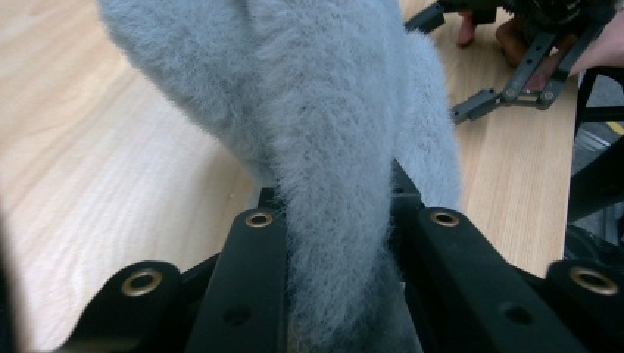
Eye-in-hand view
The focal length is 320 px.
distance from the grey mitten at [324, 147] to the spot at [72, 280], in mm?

168 millimetres

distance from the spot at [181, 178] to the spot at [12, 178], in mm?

90 millimetres

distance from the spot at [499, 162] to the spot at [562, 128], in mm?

89 millimetres

